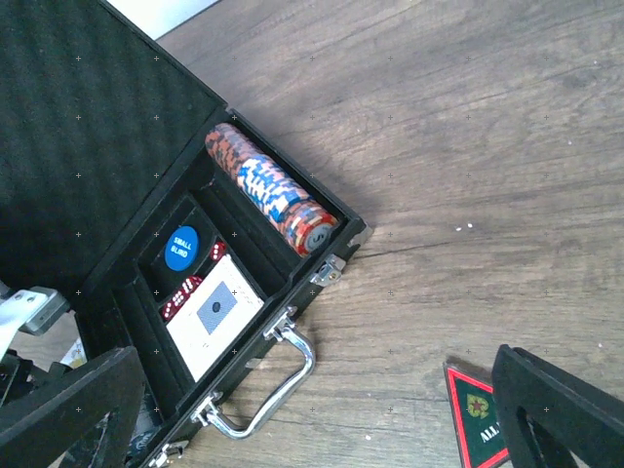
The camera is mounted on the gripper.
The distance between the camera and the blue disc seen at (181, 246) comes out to 0.399 m.
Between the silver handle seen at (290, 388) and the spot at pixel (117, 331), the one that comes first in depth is the silver handle seen at (290, 388).
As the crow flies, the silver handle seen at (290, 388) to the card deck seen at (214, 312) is 0.091 m.
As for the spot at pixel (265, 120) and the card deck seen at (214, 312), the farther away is the spot at pixel (265, 120).
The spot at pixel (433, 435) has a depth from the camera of 0.236 m.
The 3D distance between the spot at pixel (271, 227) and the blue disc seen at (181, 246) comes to 0.115 m.
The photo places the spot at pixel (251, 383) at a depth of 0.316 m.
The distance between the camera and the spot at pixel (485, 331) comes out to 0.239 m.
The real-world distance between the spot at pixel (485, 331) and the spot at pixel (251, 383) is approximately 0.188 m.
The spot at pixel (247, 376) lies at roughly 0.319 m from the camera.
